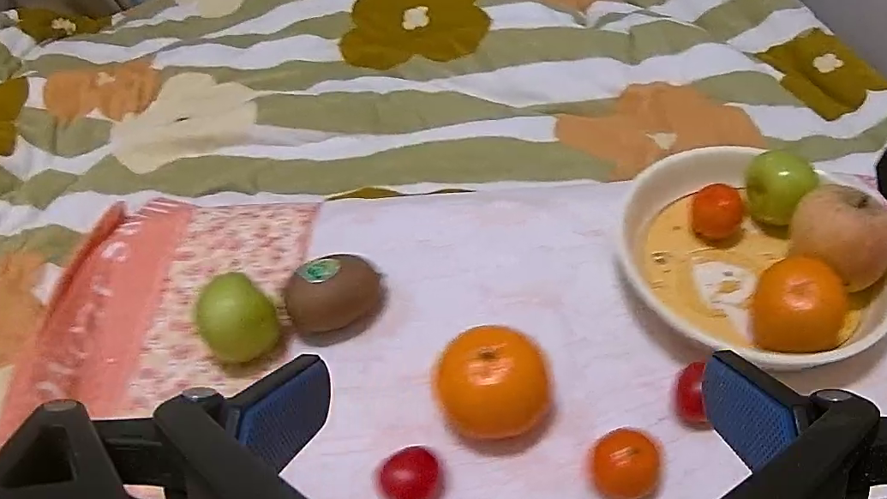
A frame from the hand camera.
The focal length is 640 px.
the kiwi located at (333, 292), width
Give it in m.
0.062m
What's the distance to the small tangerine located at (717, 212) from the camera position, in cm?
41.0cm
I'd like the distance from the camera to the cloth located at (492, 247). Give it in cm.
43.2cm
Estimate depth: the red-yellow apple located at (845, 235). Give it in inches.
13.6in
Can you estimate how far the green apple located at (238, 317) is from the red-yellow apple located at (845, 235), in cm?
35.6cm
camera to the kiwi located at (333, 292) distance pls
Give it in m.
0.361m
